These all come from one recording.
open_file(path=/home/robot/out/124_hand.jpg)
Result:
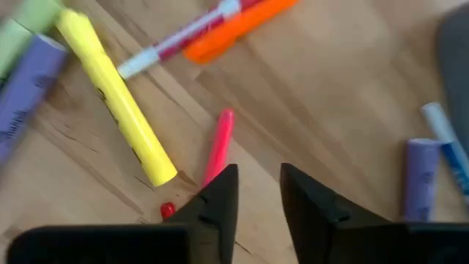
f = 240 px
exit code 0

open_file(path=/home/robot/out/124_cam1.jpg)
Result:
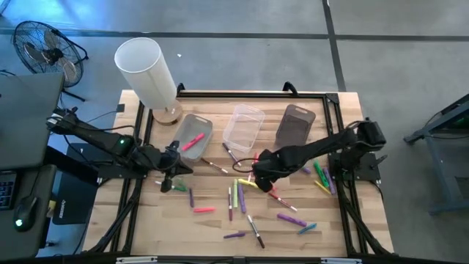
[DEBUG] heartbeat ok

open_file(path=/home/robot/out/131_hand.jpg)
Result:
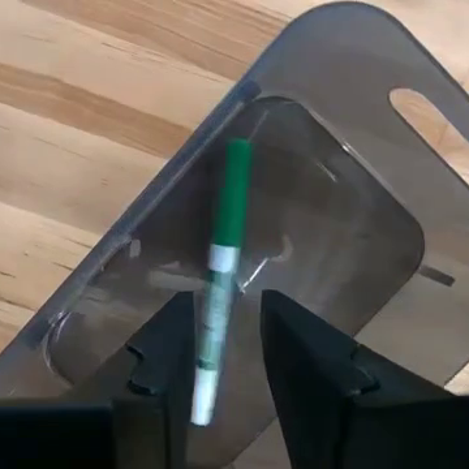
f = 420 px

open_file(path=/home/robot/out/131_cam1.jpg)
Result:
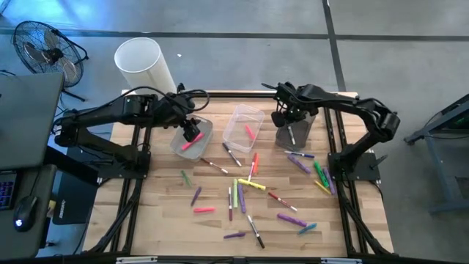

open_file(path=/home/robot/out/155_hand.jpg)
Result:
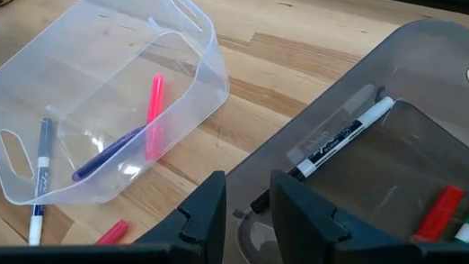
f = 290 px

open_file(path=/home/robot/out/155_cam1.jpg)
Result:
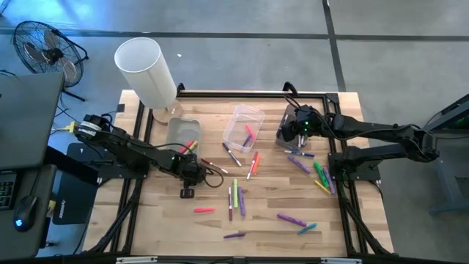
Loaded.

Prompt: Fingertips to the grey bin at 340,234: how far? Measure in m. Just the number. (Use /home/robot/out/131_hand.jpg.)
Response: 0.115

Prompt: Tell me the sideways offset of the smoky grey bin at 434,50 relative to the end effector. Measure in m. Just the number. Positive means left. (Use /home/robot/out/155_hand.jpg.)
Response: -0.119

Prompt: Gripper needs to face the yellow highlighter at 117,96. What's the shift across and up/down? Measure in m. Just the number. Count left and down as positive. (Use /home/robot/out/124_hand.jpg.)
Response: (0.087, -0.025)

